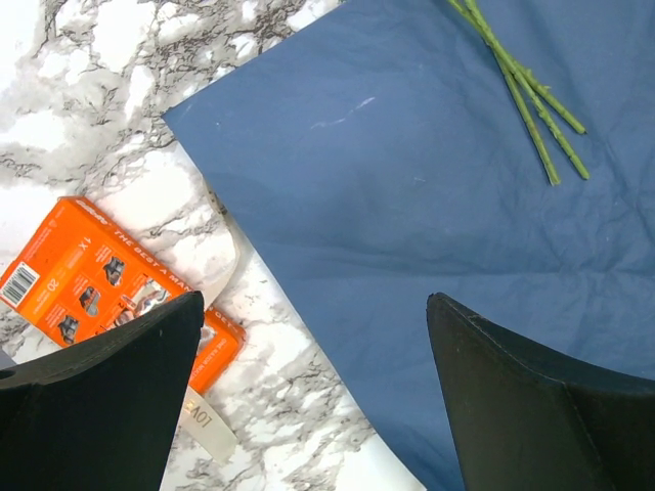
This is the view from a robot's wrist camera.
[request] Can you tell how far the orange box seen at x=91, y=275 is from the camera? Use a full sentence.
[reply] The orange box seen at x=91, y=275 has a depth from the camera of 30.7 cm.
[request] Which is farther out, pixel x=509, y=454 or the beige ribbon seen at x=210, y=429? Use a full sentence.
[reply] Of pixel x=509, y=454 and the beige ribbon seen at x=210, y=429, the one with the larger depth is the beige ribbon seen at x=210, y=429.
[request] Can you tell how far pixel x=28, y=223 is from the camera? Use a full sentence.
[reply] The z-distance from the camera to pixel x=28, y=223 is 32.8 cm.
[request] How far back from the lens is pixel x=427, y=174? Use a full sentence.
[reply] The image puts pixel x=427, y=174 at a depth of 31.0 cm.
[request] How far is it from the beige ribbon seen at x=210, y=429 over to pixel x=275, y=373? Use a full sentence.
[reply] A straight line from the beige ribbon seen at x=210, y=429 to pixel x=275, y=373 would be 7.2 cm long.
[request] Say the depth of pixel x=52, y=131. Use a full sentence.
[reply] The depth of pixel x=52, y=131 is 31.4 cm.
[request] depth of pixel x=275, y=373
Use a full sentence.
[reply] The depth of pixel x=275, y=373 is 34.3 cm.
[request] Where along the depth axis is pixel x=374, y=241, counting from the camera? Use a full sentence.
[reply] The range from the camera to pixel x=374, y=241 is 32.0 cm.
